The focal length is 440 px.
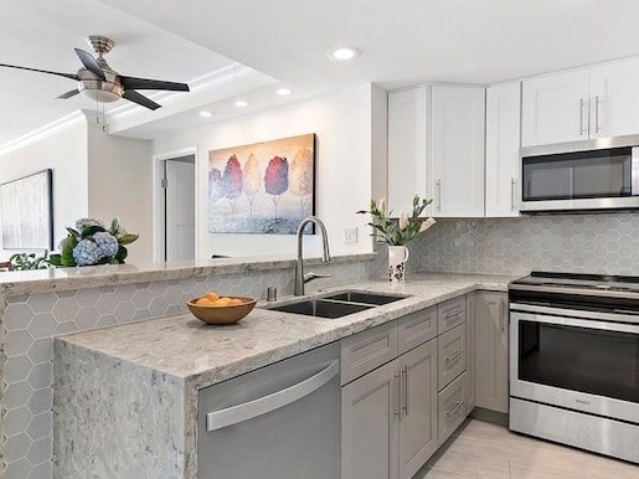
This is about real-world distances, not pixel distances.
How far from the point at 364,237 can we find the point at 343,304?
0.96 meters

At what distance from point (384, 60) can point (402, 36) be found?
1.10 feet

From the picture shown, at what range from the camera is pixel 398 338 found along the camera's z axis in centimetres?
199

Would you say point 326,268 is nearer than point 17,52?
Yes

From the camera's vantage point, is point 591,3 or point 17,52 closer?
point 591,3

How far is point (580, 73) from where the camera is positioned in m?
2.75

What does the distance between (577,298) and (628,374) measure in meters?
0.46

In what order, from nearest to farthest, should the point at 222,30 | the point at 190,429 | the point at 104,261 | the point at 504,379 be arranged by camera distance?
the point at 190,429, the point at 104,261, the point at 222,30, the point at 504,379

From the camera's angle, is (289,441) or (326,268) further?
(326,268)

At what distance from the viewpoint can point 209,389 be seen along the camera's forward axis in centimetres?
110

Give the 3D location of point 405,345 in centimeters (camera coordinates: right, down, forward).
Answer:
(40, 49, 203)

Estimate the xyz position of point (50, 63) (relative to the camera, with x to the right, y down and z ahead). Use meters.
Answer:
(-2.07, -1.35, 3.37)

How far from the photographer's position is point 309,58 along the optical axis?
8.70ft

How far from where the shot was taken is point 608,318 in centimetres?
238

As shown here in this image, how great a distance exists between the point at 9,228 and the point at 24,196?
0.87 m

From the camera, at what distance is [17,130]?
5.73 m

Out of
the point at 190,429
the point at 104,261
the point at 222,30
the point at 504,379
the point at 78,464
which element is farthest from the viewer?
the point at 504,379

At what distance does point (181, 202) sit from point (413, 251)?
2.93 metres

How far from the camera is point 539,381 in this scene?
2.61 m

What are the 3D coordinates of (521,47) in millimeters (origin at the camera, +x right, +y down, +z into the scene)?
(1157, -1096, 2475)

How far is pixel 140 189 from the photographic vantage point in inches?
197

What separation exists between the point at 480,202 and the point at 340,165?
106 cm

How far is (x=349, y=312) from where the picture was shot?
2304 mm
